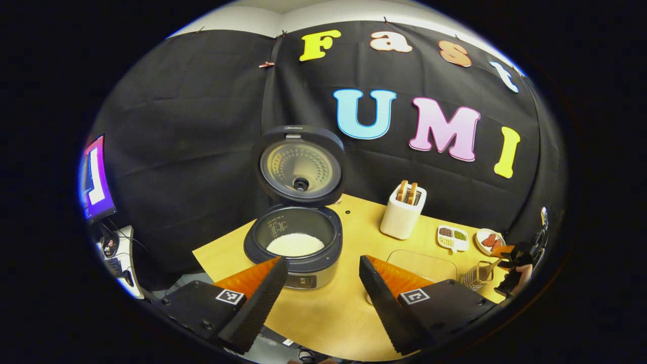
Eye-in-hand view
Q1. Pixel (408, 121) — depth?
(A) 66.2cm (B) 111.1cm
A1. A

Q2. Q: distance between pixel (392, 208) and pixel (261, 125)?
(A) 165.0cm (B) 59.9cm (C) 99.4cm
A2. C

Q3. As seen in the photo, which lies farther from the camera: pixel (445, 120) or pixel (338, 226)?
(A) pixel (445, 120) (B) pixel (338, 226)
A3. A

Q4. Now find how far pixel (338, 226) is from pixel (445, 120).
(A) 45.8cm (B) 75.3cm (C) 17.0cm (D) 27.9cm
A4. B

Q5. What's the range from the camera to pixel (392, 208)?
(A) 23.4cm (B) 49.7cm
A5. B

